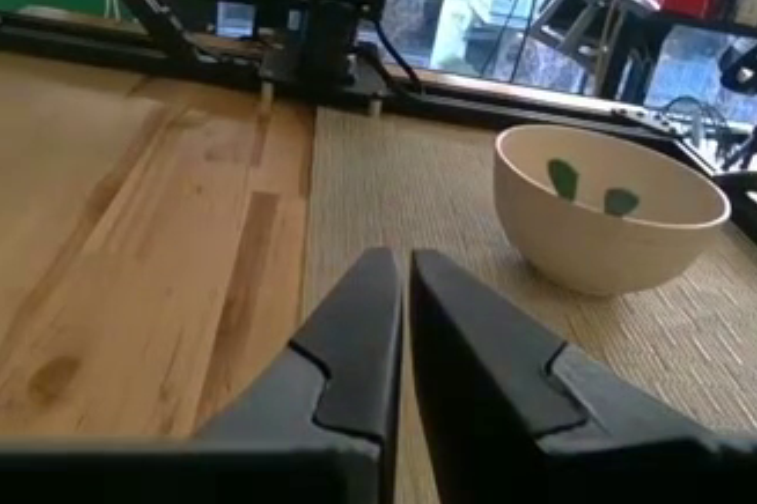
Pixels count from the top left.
Relative to the end effector, the round white ceramic bowl @ (607, 255) falls on the right.
Looking down the gripper's axis, the fingertips are behind the round white ceramic bowl @ (607, 255) by 29 centimeters.
